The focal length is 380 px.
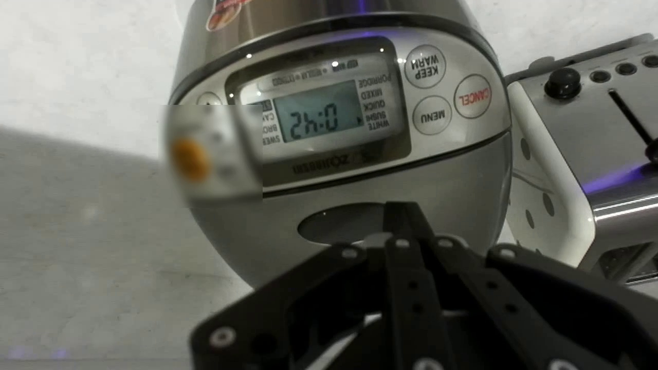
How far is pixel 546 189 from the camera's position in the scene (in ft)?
1.137

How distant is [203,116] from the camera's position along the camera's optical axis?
0.620ft

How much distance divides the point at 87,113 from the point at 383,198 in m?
0.325

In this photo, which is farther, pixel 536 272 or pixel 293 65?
pixel 293 65

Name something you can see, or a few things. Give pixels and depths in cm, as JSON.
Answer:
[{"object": "dark oval button", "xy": [333, 223], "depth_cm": 22.2}]

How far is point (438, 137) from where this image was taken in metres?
0.196

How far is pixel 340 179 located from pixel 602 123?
275mm

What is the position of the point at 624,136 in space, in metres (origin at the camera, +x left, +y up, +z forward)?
(-0.250, 0.043, 0.323)

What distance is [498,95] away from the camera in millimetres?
200

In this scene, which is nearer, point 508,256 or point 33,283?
point 508,256

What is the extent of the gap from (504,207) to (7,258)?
0.727m

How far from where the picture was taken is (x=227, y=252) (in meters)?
0.253

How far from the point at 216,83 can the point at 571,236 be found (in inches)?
12.26

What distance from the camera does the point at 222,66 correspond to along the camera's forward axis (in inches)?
7.19

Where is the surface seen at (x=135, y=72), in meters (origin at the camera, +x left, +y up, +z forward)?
(0.176, 0.103, 0.339)

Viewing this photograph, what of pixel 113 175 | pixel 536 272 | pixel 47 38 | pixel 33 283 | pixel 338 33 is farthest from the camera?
pixel 33 283

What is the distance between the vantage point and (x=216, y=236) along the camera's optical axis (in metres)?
0.246

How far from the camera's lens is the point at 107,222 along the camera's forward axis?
0.546m
